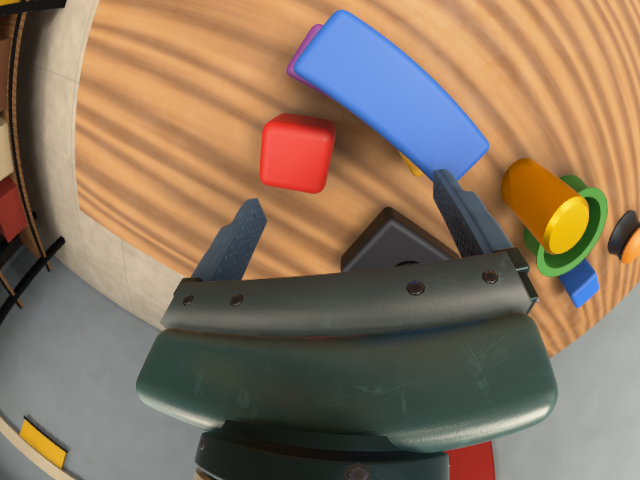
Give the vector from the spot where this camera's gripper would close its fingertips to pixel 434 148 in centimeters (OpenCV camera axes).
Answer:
(5.6, -3.0, -1.5)

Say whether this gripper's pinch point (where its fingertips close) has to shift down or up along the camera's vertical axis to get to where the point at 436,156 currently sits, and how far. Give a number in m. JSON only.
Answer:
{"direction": "up", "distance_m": 0.025}

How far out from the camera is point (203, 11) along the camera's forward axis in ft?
0.492

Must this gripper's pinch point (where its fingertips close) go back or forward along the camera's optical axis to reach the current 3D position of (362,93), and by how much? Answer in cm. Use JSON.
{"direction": "back", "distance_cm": 3.0}

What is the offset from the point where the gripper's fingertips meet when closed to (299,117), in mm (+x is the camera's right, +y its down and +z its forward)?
(-33, -82, 51)

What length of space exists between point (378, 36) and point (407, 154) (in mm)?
74

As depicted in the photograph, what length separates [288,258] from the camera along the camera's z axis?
1.106 ft

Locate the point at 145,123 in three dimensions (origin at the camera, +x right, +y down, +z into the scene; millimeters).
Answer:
(-215, -144, 226)

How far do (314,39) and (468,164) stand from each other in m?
0.122

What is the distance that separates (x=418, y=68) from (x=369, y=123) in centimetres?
4.5

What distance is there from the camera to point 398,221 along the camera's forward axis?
0.250 m

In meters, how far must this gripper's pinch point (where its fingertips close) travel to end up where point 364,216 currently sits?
0.141

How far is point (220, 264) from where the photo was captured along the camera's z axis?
0.110 meters

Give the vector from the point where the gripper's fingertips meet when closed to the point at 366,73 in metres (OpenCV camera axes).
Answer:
(0.010, -0.064, -0.037)

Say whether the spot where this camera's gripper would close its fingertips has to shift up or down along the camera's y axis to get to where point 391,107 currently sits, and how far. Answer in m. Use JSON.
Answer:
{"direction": "up", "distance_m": 0.049}

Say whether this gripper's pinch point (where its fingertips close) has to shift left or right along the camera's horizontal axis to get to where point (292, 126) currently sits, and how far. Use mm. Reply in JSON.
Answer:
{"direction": "left", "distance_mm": 36}

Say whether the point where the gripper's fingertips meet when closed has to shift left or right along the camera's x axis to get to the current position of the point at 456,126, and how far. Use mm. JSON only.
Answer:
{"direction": "right", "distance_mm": 68}

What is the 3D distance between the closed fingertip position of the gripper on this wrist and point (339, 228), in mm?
150

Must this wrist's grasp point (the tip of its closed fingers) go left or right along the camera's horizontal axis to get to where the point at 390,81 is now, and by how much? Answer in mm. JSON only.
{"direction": "right", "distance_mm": 24}

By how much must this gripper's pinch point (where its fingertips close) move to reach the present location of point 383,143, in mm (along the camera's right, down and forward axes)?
(49, -70, 81)
